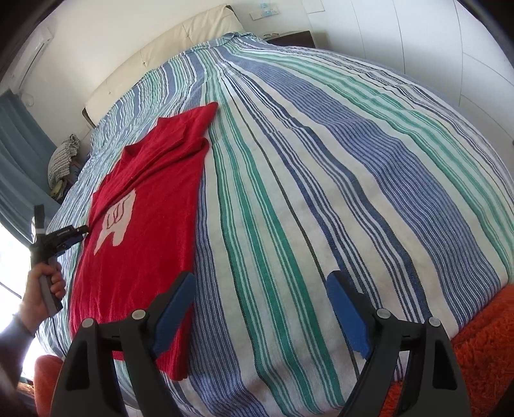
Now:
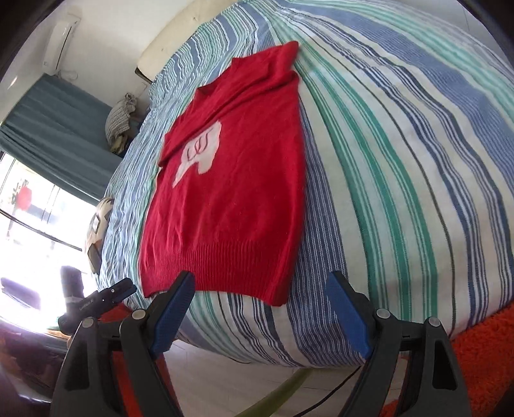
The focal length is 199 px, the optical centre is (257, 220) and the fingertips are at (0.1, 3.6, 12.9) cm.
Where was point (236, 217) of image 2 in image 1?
[139, 298]
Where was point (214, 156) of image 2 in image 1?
[126, 229]
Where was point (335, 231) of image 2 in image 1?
[220, 315]
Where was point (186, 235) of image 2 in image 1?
[103, 308]
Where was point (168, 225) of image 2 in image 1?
[89, 293]
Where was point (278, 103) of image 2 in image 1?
[182, 176]
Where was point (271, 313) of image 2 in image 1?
[179, 385]
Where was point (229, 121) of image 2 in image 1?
[142, 191]
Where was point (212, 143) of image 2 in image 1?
[127, 213]
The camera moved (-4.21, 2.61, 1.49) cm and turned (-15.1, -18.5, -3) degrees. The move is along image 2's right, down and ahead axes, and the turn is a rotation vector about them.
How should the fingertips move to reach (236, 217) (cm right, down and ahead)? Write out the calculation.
Match in image 1: (139, 298)
Lens distortion: too large to triangulate
Depth by eye: about 20.1 cm
Right of the camera = (x - centre x) * depth / focal length = (236 - 257) * 20.1 / 199 = -2.1 cm
Down from the camera = (y - centre y) * depth / focal length = (217 - 220) * 20.1 / 199 = -0.3 cm
From the fingertips = (right, down, depth) - fingertips = (-2.1, -0.3, 20.1) - (0.1, 3.6, 12.9) = (-2.2, -3.9, 7.2) cm
Between the fingers? no
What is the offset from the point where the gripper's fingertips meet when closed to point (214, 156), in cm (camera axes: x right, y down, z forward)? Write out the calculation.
Match in image 1: (126, 229)
Lens distortion: too large to triangulate
Depth by eye: about 26.8 cm
Right of the camera: about -6.2 cm
Down from the camera: about -9.1 cm
From the fingertips = (right, down, depth) - fingertips = (-6.2, -9.1, 26.8) - (0.1, 3.6, 12.9) = (-6.3, -12.7, 13.9) cm
Between the fingers? no
